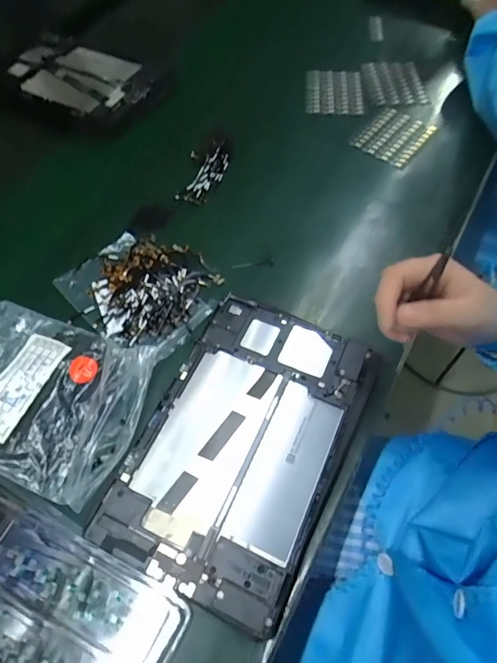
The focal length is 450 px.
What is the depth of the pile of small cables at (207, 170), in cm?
55.5
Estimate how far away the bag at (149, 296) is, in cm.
46.6
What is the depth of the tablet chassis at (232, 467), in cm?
36.1
